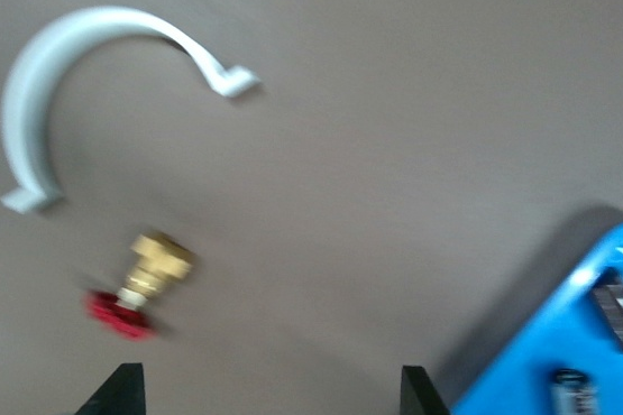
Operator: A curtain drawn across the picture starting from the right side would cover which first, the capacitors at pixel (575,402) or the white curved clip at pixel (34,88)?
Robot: the capacitors
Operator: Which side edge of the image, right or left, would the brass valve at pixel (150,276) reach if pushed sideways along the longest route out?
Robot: right
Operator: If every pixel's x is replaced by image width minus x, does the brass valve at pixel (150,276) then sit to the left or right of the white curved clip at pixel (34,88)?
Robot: left
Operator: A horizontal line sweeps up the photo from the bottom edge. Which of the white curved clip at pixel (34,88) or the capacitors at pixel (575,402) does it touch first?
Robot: the capacitors
